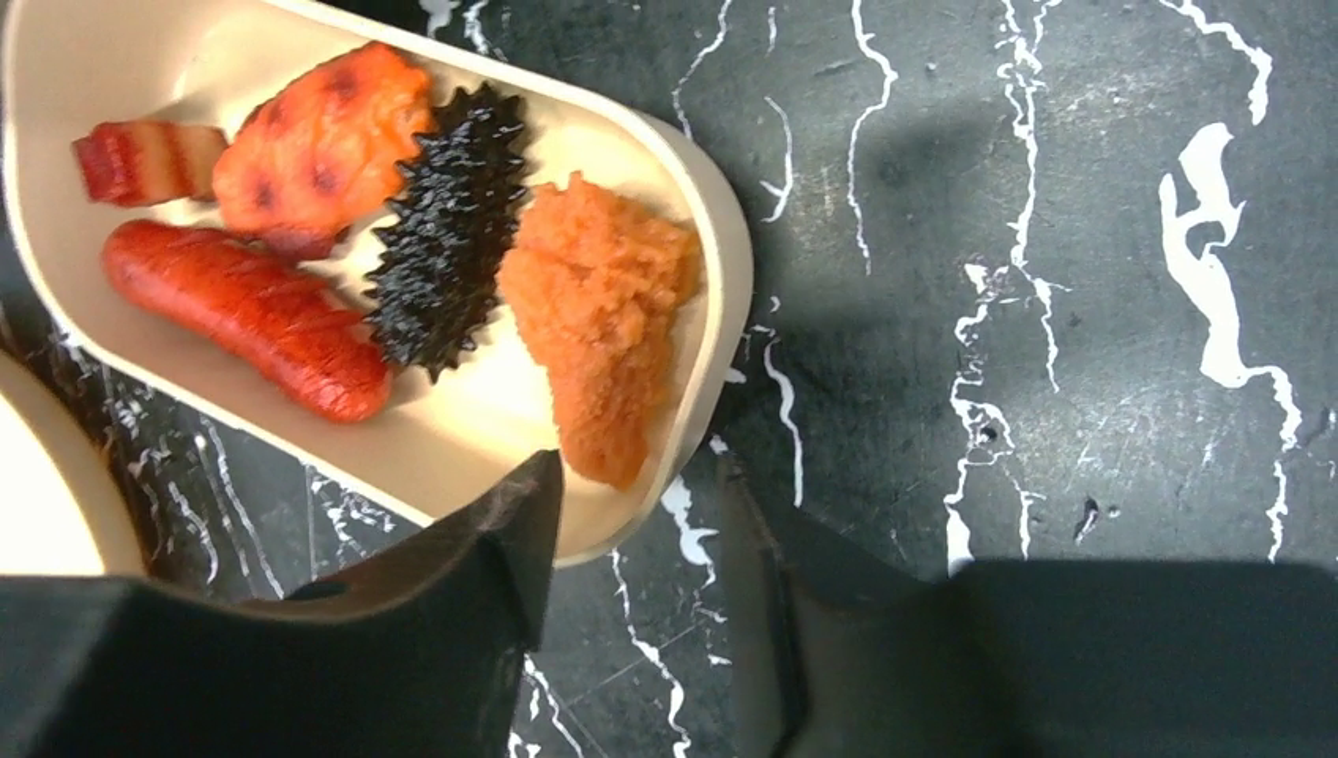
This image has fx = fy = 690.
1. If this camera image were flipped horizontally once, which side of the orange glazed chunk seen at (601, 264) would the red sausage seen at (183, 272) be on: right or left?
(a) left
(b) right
b
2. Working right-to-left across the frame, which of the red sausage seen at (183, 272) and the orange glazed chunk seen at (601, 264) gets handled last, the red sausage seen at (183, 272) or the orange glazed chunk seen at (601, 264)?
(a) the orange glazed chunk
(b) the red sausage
b
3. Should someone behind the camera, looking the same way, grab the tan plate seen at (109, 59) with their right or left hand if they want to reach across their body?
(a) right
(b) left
a
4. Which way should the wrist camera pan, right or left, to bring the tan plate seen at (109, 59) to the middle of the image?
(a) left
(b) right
a
